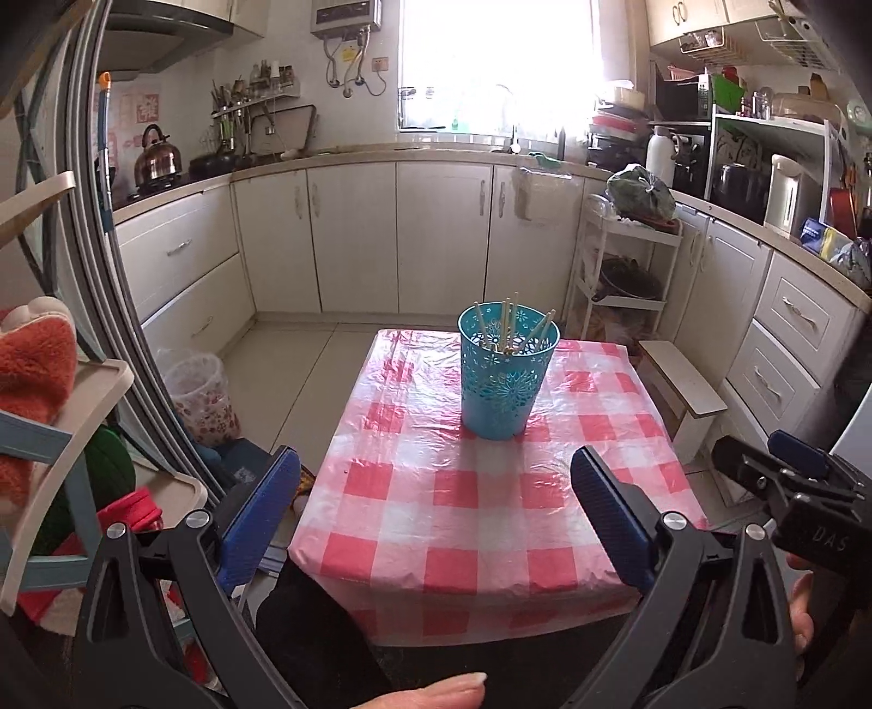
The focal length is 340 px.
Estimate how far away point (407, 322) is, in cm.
154.1
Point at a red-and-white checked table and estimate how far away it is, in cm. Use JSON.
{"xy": [491, 524], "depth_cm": 35.0}
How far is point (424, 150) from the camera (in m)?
1.10
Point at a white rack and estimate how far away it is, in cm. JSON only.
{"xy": [627, 302], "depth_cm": 111.9}
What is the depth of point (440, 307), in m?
1.49
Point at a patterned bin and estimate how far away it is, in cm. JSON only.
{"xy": [202, 393], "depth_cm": 78.6}
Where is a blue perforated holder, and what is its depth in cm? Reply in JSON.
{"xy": [507, 377], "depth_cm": 38.8}
